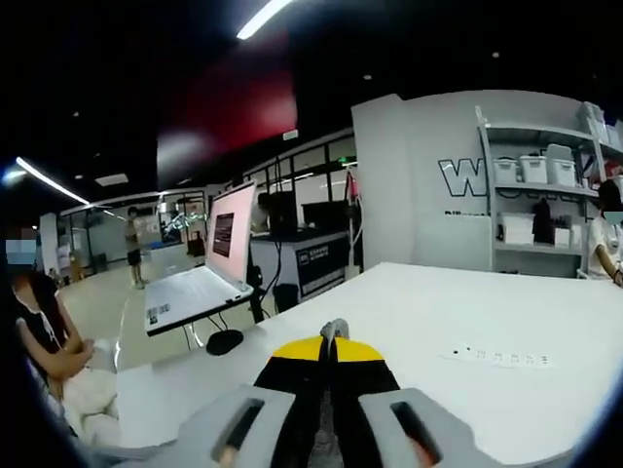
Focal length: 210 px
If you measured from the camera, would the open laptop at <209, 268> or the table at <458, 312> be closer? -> table
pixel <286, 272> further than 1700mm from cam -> Yes
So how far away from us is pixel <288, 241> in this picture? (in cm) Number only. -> 217.3
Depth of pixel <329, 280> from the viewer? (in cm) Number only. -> 249.8
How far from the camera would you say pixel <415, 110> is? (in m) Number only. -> 2.042
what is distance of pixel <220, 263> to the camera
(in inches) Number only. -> 20.6
